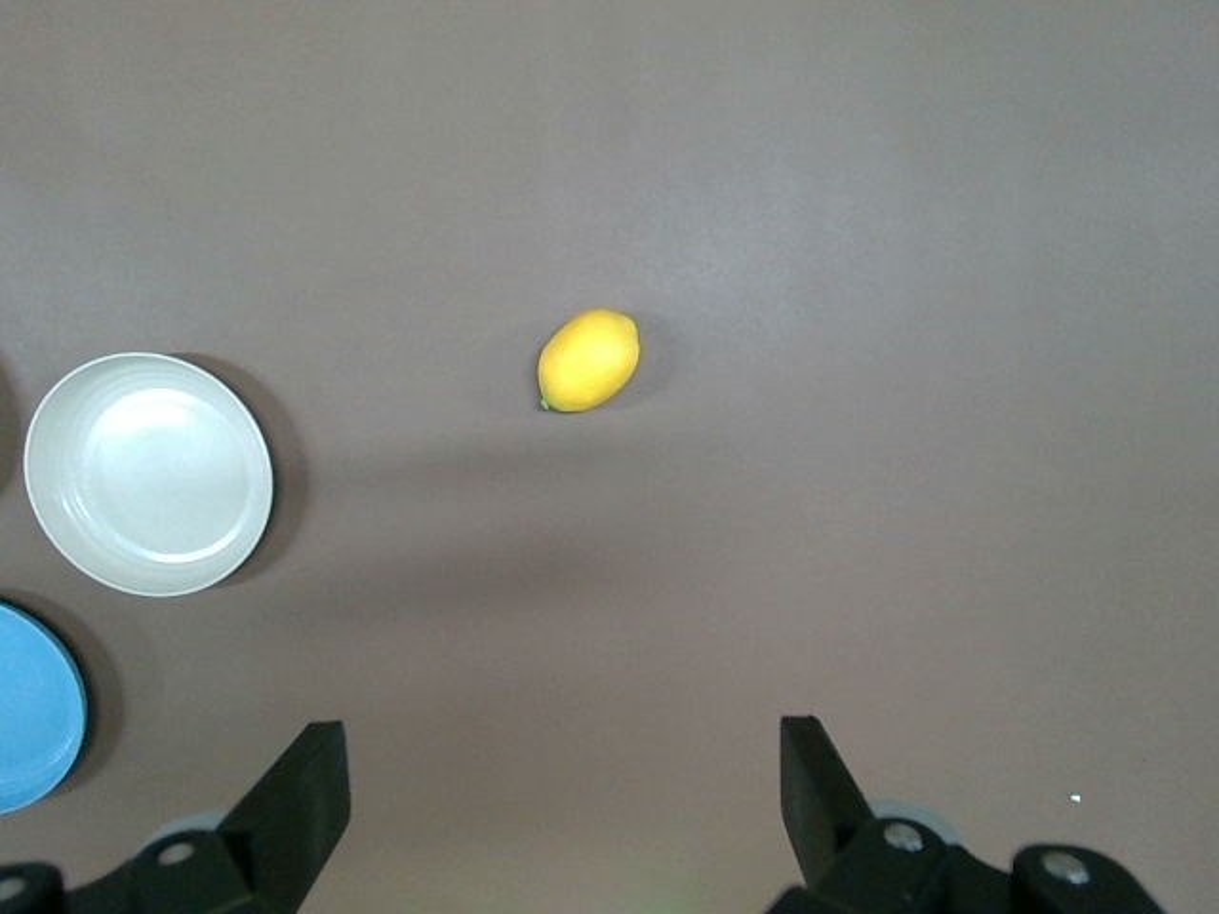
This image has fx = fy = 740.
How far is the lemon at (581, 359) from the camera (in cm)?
54.4
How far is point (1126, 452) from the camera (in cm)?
59.9
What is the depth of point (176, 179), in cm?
57.6
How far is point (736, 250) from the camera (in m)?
0.579
